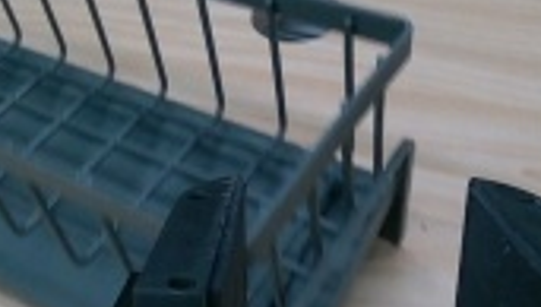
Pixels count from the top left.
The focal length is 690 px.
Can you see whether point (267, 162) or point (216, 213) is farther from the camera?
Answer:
point (267, 162)
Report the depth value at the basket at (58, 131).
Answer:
about 29.7 cm
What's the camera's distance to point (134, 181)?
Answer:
about 27.1 cm
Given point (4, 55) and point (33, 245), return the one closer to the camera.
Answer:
point (33, 245)
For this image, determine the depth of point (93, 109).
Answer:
about 30.3 cm
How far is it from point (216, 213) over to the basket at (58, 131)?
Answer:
about 21.9 cm
